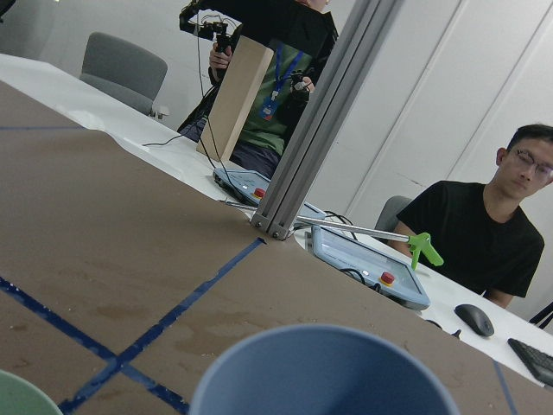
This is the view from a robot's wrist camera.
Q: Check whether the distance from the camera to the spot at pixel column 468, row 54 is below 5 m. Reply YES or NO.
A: YES
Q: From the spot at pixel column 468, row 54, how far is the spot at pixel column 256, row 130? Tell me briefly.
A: 1.5 m
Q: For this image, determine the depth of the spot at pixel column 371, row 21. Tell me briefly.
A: Depth: 0.5 m.
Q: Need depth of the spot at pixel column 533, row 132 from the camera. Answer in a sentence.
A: The camera is 1.4 m from the spot at pixel column 533, row 132.
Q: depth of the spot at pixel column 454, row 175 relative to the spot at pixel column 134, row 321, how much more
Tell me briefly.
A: 2.1 m behind.
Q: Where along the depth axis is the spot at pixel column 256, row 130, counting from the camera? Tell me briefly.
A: Estimated at 1.6 m.
